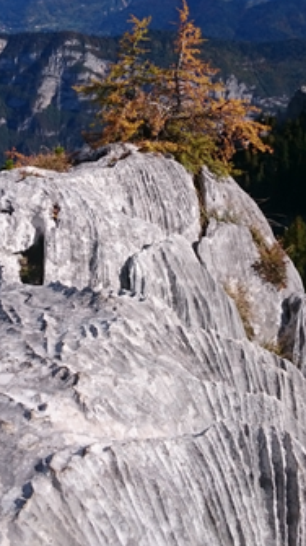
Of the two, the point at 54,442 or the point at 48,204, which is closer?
the point at 54,442

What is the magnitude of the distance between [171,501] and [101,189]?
37.2 feet

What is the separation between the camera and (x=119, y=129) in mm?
22265

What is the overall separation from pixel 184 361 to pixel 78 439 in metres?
3.72

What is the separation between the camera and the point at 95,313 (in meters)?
12.9

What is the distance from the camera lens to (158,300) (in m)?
14.4

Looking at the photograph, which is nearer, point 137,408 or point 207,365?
point 137,408

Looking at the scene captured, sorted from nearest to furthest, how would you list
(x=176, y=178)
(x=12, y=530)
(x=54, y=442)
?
(x=12, y=530)
(x=54, y=442)
(x=176, y=178)

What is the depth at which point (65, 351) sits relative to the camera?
37.7ft

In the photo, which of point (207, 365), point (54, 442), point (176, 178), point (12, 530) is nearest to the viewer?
point (12, 530)

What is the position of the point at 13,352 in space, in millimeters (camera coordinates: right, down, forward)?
(-2380, 1353, 11358)

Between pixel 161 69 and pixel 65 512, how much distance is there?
56.4 feet

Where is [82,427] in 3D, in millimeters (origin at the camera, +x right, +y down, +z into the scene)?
(-1051, 2256, 9967)

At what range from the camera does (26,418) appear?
32.0 feet

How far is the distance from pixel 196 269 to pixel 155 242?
140 centimetres

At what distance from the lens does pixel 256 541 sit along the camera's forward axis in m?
10.3

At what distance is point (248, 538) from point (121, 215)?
10.1 m

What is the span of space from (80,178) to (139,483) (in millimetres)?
11395

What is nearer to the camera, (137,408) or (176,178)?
(137,408)

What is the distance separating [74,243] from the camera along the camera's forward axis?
56.6 ft

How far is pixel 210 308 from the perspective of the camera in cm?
1686

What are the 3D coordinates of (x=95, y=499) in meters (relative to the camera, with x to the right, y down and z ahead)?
(-0.75, 2.87, 8.77)

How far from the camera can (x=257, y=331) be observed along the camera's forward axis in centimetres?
1987
